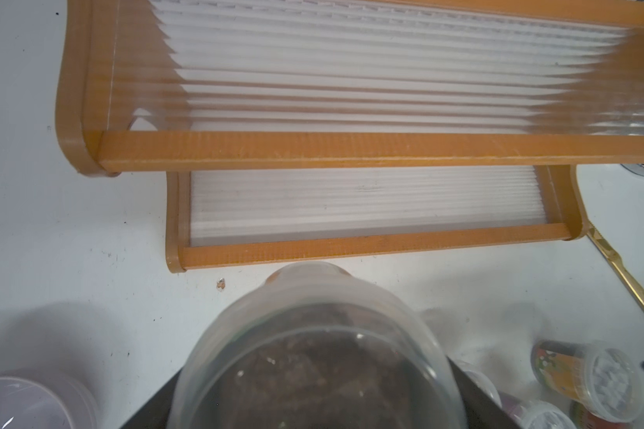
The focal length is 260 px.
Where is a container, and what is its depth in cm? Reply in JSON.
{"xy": [590, 373], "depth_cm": 26.2}
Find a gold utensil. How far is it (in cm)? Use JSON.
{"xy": [608, 252], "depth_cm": 36.8}
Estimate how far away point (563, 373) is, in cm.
27.8
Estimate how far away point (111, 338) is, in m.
0.26
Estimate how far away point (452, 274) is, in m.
0.33
